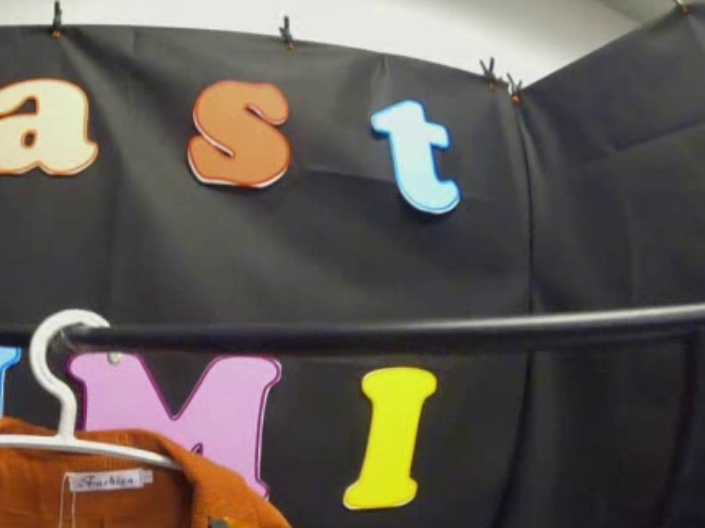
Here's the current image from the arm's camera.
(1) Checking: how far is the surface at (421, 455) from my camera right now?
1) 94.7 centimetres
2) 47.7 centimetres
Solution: 1
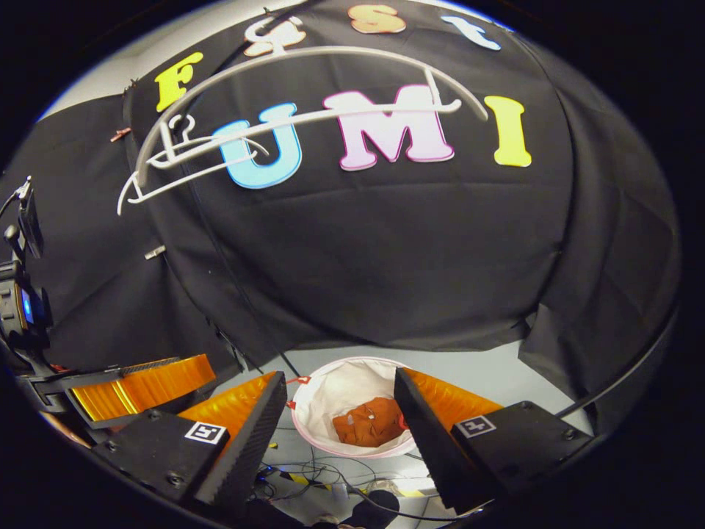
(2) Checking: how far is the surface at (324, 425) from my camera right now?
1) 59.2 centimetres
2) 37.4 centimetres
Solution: 1
